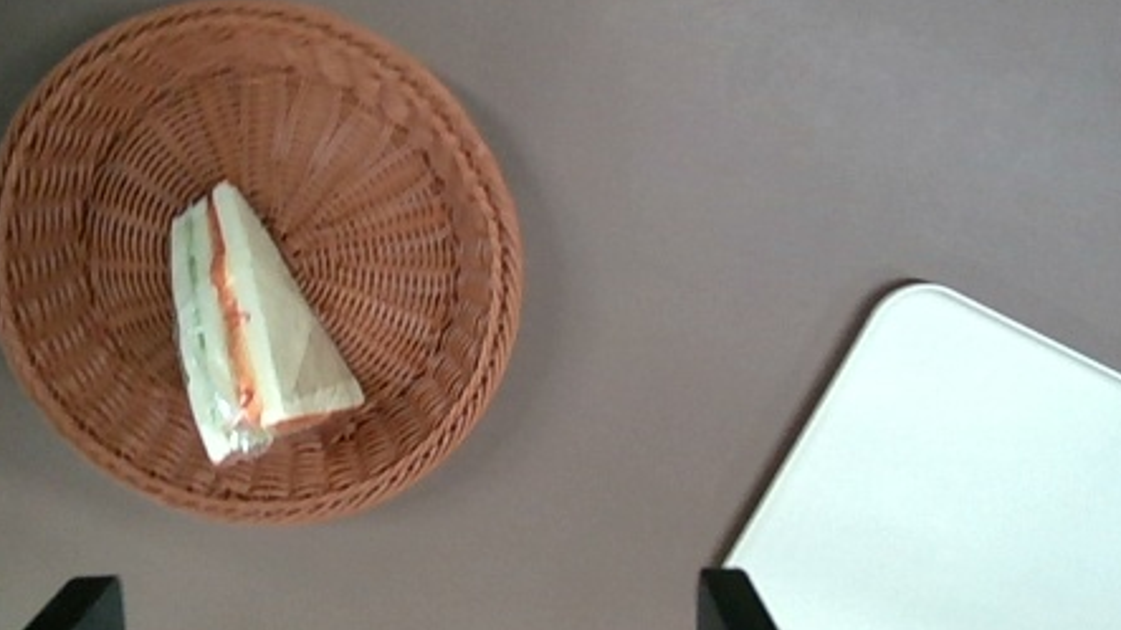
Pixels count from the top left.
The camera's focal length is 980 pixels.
Operator: Would turning the camera to the right make the basket seen at column 375, row 185 drift toward the edge of the frame?
[a] yes
[b] no
Robot: [a] yes
Operator: If the sandwich rested centered on top of the basket seen at column 375, row 185, would it hide the basket seen at column 375, row 185 from a camera looking straight down?
[a] yes
[b] no
Robot: [b] no
Operator: With the sandwich in the right hand and the basket seen at column 375, row 185 in the left, each pinched across its width, which hand has the larger gap between its fingers, right arm or left arm?
[a] left arm
[b] right arm
Robot: [a] left arm
